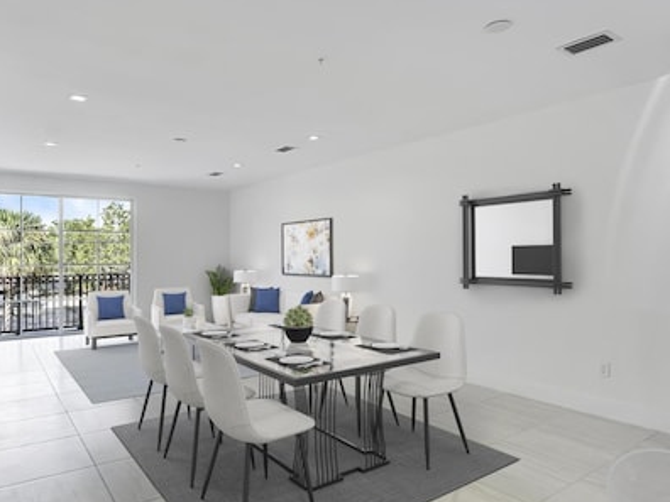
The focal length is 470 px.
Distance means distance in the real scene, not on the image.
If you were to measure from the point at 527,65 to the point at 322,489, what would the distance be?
3.13 m

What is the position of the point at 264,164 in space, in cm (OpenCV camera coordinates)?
(-106, -127, 688)

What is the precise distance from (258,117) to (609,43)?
2844mm

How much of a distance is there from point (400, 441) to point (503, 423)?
38.3 inches

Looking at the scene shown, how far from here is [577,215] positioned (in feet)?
14.1

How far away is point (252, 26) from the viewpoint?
2.75 m

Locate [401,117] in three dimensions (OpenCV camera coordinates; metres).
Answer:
(0.63, -1.30, 4.68)

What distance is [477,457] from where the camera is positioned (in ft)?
10.5

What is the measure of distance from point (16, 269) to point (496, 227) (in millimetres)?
7485

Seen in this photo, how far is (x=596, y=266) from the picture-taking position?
4.18 meters

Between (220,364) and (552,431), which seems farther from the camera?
(552,431)

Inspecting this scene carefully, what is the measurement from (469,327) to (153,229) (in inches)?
238

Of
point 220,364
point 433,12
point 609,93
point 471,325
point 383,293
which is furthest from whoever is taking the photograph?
point 383,293

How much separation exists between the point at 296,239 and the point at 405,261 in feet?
7.60

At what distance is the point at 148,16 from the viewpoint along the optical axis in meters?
2.60

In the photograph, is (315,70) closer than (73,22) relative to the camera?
No

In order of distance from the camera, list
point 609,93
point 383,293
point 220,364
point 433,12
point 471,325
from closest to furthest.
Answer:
1. point 220,364
2. point 433,12
3. point 609,93
4. point 471,325
5. point 383,293

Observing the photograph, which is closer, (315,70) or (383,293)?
(315,70)

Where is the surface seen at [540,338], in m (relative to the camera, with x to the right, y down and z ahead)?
(1.87, 0.82, 4.52)

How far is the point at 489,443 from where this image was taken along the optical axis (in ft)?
11.4

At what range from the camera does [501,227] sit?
4.76 meters

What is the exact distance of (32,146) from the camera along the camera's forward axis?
5.34 metres

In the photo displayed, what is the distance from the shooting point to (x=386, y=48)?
123 inches
